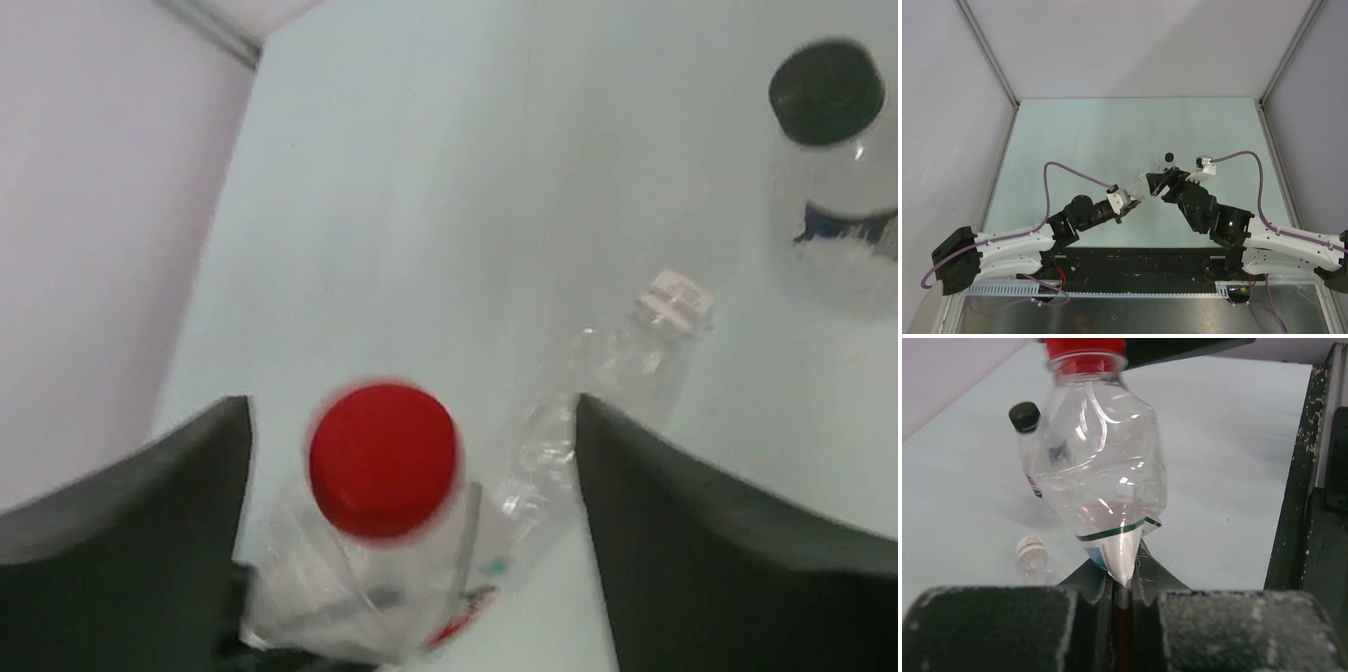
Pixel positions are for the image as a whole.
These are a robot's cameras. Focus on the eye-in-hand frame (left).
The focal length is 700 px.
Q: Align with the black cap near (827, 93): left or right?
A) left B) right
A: B
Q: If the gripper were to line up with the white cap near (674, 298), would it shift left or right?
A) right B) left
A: A
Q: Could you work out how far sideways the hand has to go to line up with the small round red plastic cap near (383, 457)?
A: Left by 0.005 metres.
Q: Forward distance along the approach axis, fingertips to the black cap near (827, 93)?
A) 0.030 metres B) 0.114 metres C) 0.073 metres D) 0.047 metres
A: B
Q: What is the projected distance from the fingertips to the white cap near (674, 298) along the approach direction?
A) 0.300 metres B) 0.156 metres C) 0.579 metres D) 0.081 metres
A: B
